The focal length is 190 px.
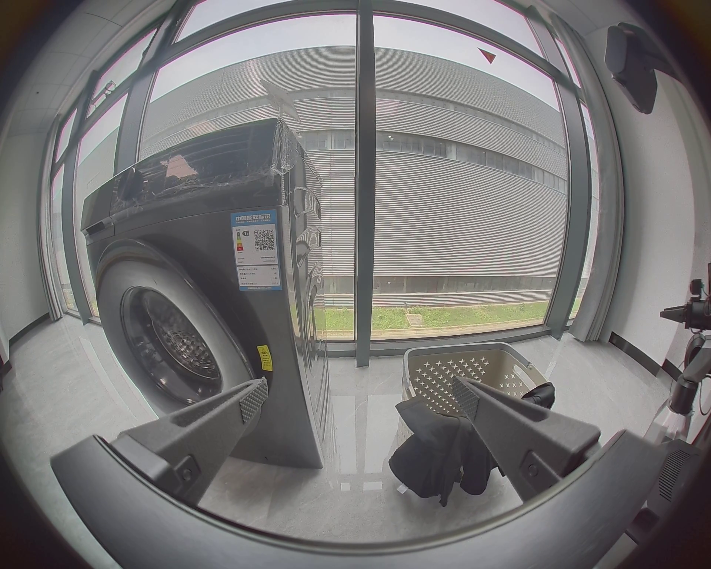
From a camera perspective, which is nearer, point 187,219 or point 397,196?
point 187,219

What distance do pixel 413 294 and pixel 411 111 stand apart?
0.905 m

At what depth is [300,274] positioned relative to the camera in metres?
0.321

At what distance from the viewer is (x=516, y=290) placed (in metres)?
1.016

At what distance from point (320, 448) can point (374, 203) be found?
820 millimetres

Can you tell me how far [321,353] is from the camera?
54.7cm

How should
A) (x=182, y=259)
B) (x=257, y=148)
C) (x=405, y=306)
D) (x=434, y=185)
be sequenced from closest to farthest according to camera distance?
(x=257, y=148) < (x=182, y=259) < (x=434, y=185) < (x=405, y=306)

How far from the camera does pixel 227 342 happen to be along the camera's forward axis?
23.0cm

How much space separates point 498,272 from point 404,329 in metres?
0.657

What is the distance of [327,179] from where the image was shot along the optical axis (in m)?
0.787

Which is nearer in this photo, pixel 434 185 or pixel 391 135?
pixel 391 135

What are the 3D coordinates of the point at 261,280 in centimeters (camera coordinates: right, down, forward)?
(-12.9, -0.5, 25.0)

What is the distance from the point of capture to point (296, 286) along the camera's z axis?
29.9 centimetres

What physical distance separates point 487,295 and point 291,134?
1.216 metres

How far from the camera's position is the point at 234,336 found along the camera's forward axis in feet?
0.778

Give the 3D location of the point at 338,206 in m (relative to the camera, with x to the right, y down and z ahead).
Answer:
(-0.075, -0.351, 0.824)

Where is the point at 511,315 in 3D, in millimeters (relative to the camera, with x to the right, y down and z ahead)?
(1059, 214, 1073)

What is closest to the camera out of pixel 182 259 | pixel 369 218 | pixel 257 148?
pixel 257 148

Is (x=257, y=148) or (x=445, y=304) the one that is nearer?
(x=257, y=148)

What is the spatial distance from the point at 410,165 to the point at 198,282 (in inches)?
35.75

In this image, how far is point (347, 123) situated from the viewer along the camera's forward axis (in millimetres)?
714

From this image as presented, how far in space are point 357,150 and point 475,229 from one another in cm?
70.3

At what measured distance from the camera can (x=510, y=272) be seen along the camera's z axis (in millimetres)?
975
